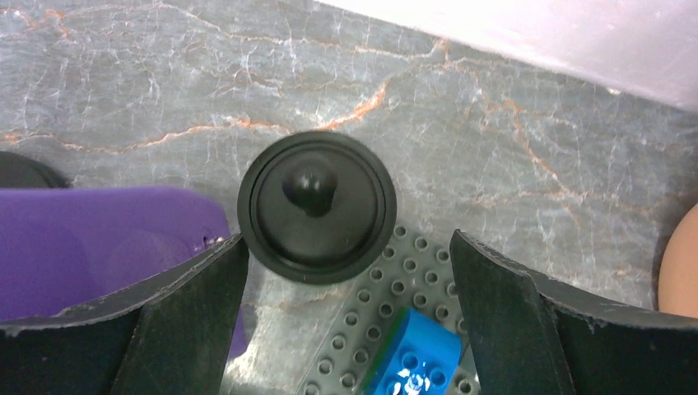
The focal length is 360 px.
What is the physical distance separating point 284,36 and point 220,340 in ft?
0.771

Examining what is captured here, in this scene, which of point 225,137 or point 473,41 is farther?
point 473,41

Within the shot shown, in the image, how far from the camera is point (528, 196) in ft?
0.835

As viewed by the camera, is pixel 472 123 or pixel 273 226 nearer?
pixel 273 226

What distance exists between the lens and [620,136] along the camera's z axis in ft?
0.881

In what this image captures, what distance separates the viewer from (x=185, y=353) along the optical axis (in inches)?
3.59

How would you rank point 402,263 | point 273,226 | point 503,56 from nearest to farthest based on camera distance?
point 273,226, point 402,263, point 503,56

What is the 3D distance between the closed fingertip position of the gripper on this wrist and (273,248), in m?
0.032

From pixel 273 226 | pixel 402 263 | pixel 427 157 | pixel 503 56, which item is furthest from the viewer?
pixel 503 56

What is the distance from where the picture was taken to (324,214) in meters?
0.130

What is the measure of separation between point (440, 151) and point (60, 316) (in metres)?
0.232

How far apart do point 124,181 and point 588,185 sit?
33.1 cm

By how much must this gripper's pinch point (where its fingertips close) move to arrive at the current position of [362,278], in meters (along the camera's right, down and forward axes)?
(0.007, 0.034, 0.084)

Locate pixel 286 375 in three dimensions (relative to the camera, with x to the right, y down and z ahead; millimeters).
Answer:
(-43, 112, 221)

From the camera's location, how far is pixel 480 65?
0.277 m

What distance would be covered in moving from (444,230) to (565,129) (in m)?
0.125

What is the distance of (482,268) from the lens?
0.113 metres

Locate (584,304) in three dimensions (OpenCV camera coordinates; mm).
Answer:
(50, 23, 77)

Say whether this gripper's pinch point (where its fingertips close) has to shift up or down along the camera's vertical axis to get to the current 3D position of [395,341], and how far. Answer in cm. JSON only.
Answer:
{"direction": "down", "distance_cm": 6.0}

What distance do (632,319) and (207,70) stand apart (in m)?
0.284

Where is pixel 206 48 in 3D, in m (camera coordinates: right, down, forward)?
(-0.114, -0.114, 0.270)

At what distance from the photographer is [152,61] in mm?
265

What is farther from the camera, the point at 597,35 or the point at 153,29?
the point at 153,29

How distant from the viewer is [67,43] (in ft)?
0.871

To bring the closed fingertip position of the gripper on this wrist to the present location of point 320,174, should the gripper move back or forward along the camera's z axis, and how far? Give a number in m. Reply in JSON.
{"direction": "back", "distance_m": 0.046}

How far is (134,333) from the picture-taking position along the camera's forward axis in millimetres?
70

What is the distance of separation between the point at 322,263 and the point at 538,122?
0.718ft
